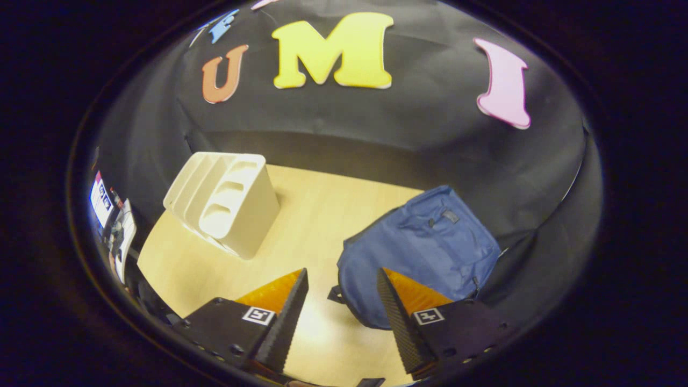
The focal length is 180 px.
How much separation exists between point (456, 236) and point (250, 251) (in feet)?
1.63

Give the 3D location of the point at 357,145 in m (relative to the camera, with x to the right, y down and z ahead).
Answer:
(0.035, -0.170, 0.476)

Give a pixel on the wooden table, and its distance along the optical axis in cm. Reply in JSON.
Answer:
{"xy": [311, 214], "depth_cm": 46.5}

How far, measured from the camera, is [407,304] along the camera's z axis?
81 mm

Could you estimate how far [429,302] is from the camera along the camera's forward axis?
7.8 centimetres

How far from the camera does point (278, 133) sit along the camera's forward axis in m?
0.51

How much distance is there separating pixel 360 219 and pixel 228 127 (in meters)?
0.60

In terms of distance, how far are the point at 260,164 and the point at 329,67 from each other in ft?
1.07

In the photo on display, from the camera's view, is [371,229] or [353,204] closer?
[371,229]

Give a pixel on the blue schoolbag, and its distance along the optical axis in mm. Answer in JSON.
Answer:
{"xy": [430, 247], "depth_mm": 340}

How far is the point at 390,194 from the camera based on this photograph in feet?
1.70

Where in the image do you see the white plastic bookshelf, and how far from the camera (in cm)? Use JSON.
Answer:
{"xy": [226, 206], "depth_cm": 30.6}

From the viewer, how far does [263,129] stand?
501 millimetres

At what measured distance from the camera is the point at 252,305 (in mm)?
71

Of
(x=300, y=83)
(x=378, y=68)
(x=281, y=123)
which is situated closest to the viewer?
(x=378, y=68)

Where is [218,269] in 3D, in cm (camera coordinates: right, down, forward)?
(-34.5, 22.0, 33.9)

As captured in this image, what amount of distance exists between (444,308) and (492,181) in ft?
1.84

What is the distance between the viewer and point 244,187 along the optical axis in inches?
12.27

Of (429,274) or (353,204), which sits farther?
(353,204)

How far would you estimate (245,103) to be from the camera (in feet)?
1.39
